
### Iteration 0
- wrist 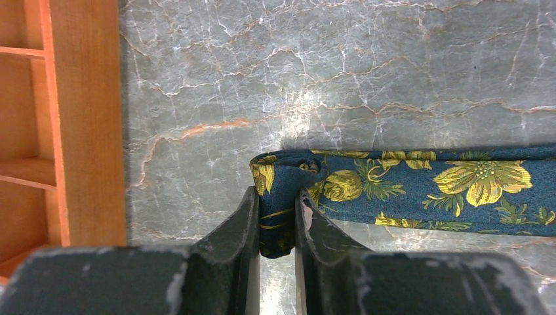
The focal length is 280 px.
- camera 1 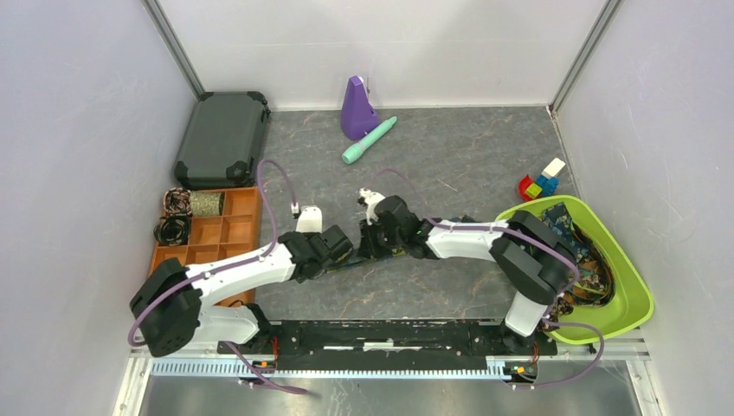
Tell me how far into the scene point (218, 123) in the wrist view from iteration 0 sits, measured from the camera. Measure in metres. 0.196 m.
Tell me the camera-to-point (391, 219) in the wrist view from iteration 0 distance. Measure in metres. 0.169 m.

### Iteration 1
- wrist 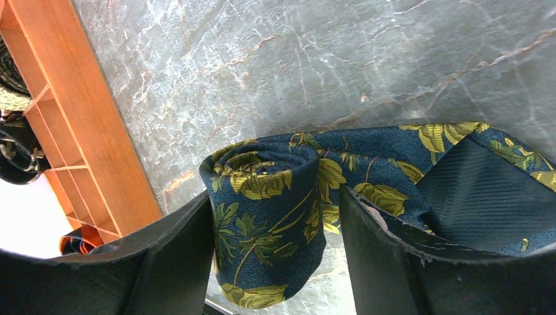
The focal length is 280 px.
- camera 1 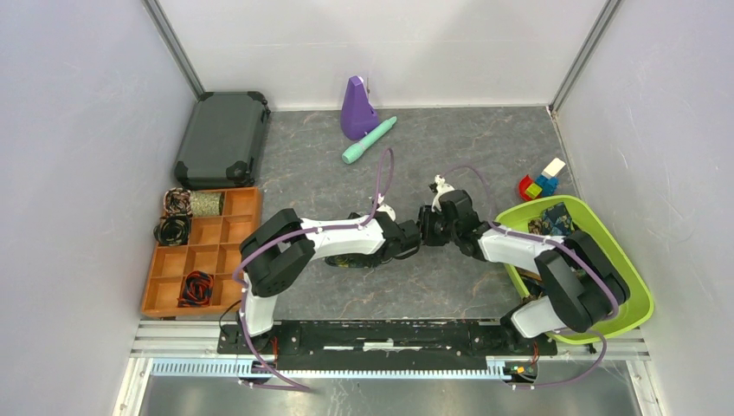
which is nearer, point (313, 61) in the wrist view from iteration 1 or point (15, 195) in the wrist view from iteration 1 Point (313, 61) in the wrist view from iteration 1.
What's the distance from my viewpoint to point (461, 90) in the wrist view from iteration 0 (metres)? 0.154 m.
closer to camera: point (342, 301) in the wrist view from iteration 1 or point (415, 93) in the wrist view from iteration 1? Point (415, 93) in the wrist view from iteration 1.
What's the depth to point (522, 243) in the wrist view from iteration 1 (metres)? 0.110 m.
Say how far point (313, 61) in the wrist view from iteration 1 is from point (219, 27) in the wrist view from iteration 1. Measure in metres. 0.070 m.
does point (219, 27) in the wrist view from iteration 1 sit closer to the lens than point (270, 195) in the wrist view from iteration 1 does No.
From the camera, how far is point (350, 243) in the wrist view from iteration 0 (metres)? 0.079 m.
